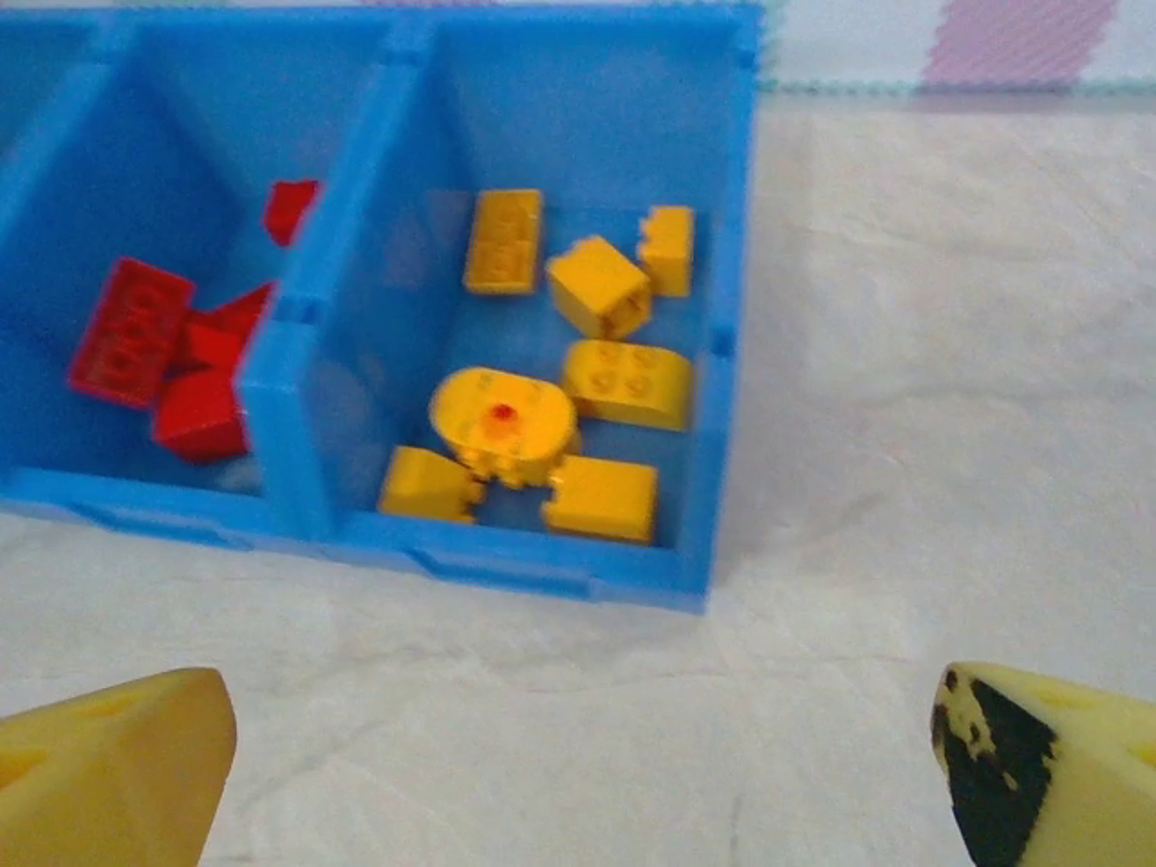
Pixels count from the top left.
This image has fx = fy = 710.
For the yellow brick at <600, 288>, the width is 5.1 centimetres.
